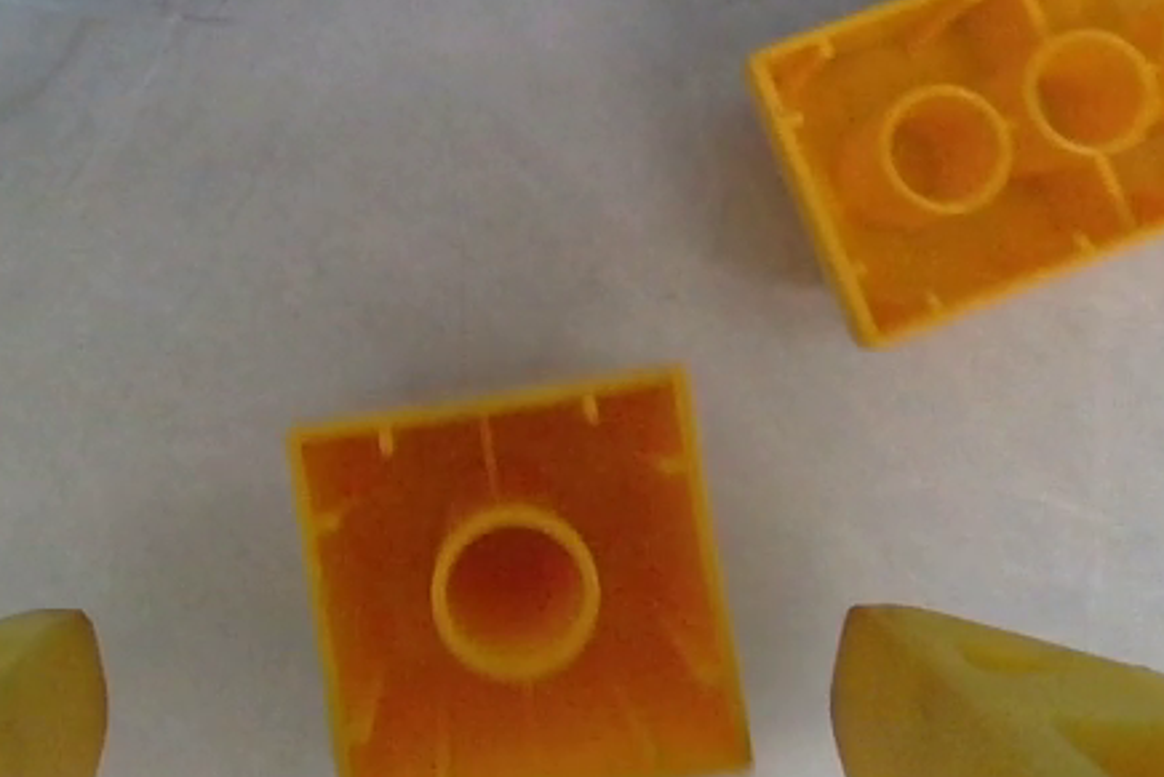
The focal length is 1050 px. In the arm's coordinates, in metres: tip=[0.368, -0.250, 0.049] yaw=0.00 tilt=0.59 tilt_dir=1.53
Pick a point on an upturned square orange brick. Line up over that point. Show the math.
Upturned square orange brick: at (521, 594)
Going straight down, the gripper lands at: (466, 667)
Error right in the image ≈ 0.004 m
Error up in the image ≈ 0.007 m
Image right, in the arm's axes = (cos(yaw), sin(yaw)) = (cos(0.00), sin(0.00)) = (1.000, 0.000)
Image up, in the arm's axes = (-sin(yaw), cos(yaw)) = (0.000, 1.000)
Move = error right * image right + error up * image up = 0.004 * (1.000, 0.000) + 0.007 * (0.000, 1.000) = (0.004, 0.007) m
Target = tip + move = (0.368, -0.250) + (0.004, 0.007) = (0.372, -0.243) m
Length of the move = sqrt(0.004^2 + 0.007^2) = 0.008 m
Lined up before the move (within 0.02 m)? 0.008 < 0.02, so yes
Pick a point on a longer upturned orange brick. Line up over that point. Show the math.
Longer upturned orange brick: at (1061, 121)
Going straight down, the gripper lands at: (466, 667)
Error right in the image ≈ 0.063 m
Error up in the image ≈ 0.051 m
Image right, in the arm's axes = (cos(yaw), sin(yaw)) = (cos(0.00), sin(0.00)) = (1.000, 0.000)
Image up, in the arm's axes = (-sin(yaw), cos(yaw)) = (0.000, 1.000)
Move = error right * image right + error up * image up = 0.063 * (1.000, 0.000) + 0.051 * (0.000, 1.000) = (0.063, 0.051) m
Target = tip + move = (0.368, -0.250) + (0.063, 0.051) = (0.431, -0.199) m
Length of the move = sqrt(0.063^2 + 0.051^2) = 0.081 m
Lined up before the move (within 0.02 m)? 0.081 >= 0.02, so no
